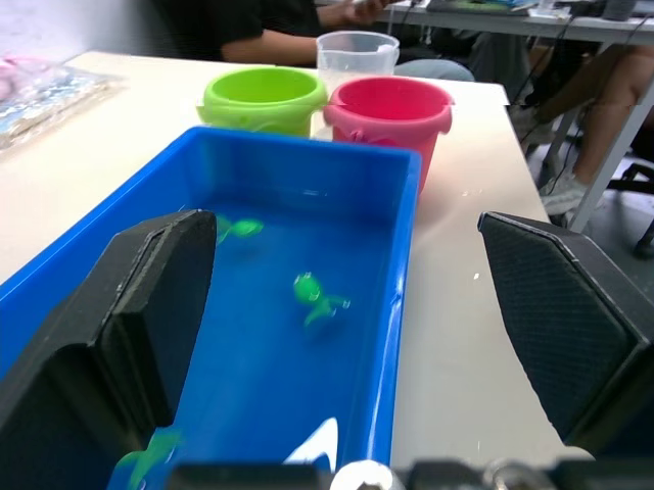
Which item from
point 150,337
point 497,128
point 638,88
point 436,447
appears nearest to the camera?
point 150,337

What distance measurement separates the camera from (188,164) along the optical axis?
332 millimetres

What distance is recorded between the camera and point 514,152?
483mm

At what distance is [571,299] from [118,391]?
0.073 m

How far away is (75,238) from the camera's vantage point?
234 millimetres

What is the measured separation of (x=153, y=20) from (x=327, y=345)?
929mm

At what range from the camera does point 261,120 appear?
0.352 meters

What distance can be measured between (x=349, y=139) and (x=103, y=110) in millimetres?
412

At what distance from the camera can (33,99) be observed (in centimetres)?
53.3

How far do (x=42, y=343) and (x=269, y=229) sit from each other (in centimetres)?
28.8

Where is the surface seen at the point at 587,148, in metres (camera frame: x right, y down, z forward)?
(0.846, -0.303, 1.295)

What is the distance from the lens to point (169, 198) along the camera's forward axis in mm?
315

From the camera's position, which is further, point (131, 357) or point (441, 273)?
point (441, 273)

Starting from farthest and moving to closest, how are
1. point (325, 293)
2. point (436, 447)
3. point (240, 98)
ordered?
point (240, 98)
point (325, 293)
point (436, 447)

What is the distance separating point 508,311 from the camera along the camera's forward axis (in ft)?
0.286

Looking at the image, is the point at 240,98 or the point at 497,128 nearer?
the point at 240,98

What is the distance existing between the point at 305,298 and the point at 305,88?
24.5 cm

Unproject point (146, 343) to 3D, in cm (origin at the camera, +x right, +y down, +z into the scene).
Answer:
(-2.7, 1.5, 6.0)

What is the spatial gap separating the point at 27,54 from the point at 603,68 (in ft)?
5.508

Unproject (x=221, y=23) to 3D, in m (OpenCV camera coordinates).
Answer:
(-0.236, -0.484, 0.888)

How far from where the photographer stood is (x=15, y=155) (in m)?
0.464

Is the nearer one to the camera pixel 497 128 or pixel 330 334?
pixel 330 334

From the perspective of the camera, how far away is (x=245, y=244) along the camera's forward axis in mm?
324
